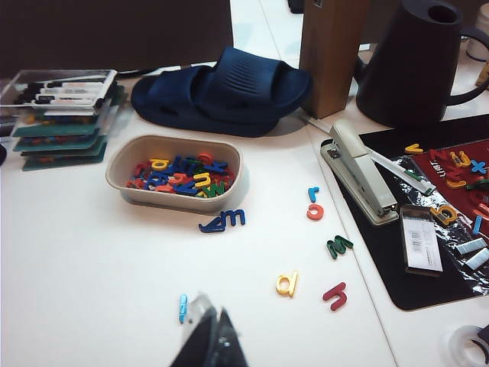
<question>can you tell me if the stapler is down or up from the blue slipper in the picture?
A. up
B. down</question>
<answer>B. down</answer>
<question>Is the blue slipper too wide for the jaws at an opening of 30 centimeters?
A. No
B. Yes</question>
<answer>A. No</answer>
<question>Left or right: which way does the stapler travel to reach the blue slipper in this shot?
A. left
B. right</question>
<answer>A. left</answer>
